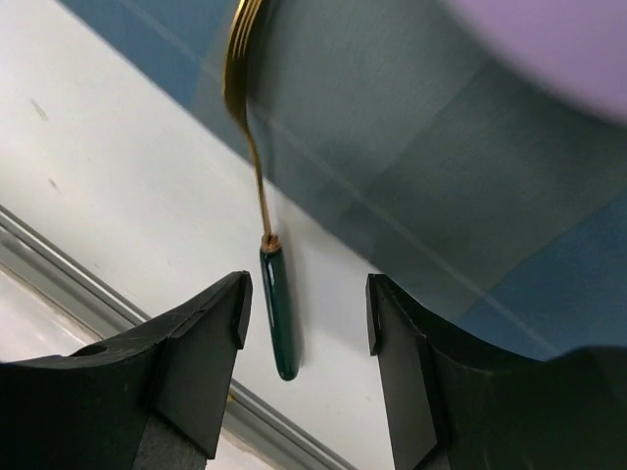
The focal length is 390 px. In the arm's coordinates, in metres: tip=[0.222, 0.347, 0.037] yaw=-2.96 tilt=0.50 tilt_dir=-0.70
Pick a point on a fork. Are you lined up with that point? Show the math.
Fork: pixel (275, 304)
Where the gripper would land: (323, 256)
Offset right in the image ≈ -0.021 m
Offset up in the image ≈ -0.027 m
Image right, in the arm's axes = (cos(yaw), sin(yaw)) = (cos(-2.96), sin(-2.96)) = (-0.984, -0.181)
Image up, in the arm's axes = (-sin(yaw), cos(yaw)) = (0.181, -0.984)
Move = offset right × image right + offset up × image up = -0.021 × (-0.984, -0.181) + (-0.027) × (0.181, -0.984) = (0.016, 0.030) m
Target = tip + move = (0.222, 0.347) + (0.016, 0.030) = (0.238, 0.377) m
Length of the move = √(0.016² + 0.030²) = 0.034 m
Lined up (within 0.02 m)? 0.034 ≥ 0.02, so no
